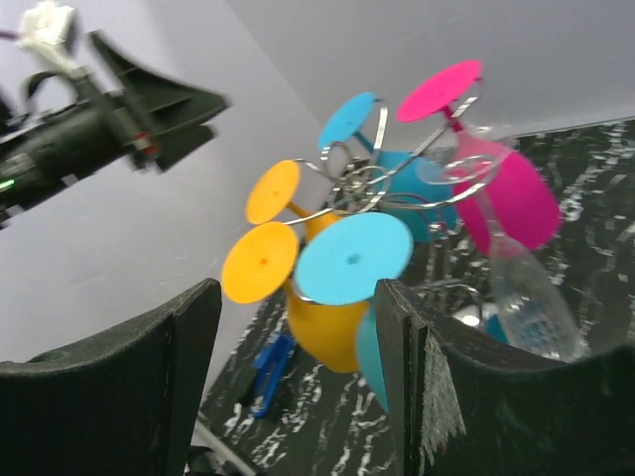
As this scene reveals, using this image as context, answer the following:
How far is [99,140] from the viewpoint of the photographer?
34.5 centimetres

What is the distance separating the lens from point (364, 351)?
1.011 feet

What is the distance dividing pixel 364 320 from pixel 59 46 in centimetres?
35.4

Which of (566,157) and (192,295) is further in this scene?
(566,157)

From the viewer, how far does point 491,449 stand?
6.2 cm

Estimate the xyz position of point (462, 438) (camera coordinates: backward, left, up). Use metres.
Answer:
(-0.068, -0.025, -0.034)

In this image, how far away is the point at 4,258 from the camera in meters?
0.614

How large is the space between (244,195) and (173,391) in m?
0.809

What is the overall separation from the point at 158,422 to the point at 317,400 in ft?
1.905

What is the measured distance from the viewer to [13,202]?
1.072 feet

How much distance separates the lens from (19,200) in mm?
328

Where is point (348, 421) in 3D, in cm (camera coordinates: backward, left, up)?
(-56.6, -4.5, -26.3)

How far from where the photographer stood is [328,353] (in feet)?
1.235

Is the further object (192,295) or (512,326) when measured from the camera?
(512,326)

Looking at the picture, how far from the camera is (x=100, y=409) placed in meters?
0.063

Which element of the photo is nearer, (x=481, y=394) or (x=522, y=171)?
(x=481, y=394)

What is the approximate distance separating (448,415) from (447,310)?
1.772 feet

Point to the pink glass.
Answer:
[516, 193]
